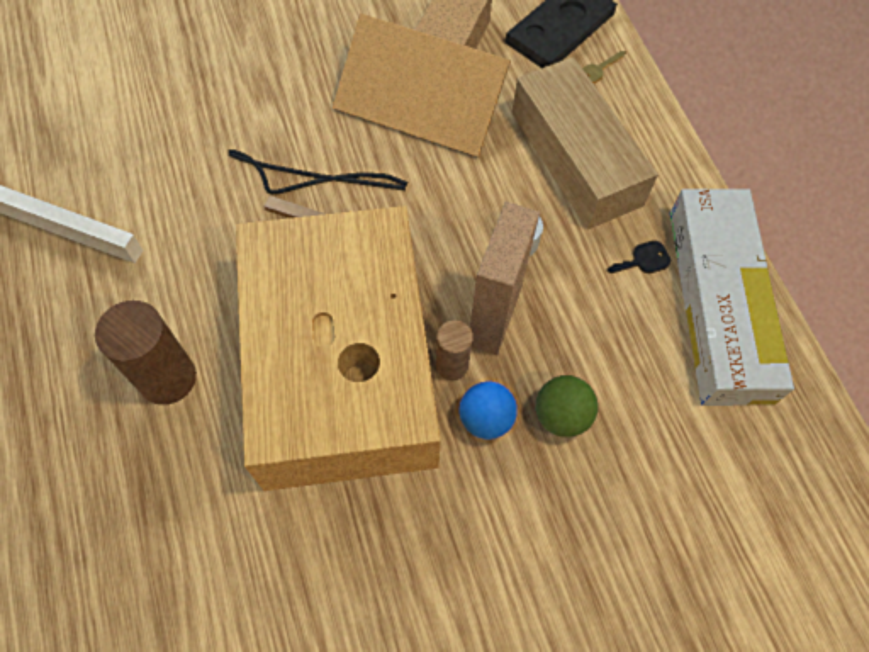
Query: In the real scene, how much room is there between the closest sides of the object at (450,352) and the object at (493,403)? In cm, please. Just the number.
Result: 1.5
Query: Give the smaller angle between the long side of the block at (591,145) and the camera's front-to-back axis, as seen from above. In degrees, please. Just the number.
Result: 27
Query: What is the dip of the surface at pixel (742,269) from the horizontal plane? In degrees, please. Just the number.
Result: 0
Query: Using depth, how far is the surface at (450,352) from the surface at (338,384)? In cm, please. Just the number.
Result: 7.8
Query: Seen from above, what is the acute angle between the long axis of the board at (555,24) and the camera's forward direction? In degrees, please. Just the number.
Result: 41
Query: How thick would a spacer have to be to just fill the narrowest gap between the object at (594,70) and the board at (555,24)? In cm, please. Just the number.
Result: 2.0
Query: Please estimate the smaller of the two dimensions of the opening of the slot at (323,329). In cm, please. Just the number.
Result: 1.4
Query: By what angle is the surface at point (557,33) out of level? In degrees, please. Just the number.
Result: 0
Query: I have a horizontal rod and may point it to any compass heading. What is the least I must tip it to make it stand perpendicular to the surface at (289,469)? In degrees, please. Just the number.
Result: 1
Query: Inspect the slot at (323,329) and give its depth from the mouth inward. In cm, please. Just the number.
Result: 0.5
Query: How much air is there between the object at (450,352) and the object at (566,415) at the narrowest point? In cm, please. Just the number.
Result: 5.3
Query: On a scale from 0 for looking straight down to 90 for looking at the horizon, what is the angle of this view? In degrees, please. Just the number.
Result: 25
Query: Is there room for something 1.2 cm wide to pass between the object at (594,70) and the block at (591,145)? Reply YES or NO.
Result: YES
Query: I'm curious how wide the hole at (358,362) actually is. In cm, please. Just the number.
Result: 2.7
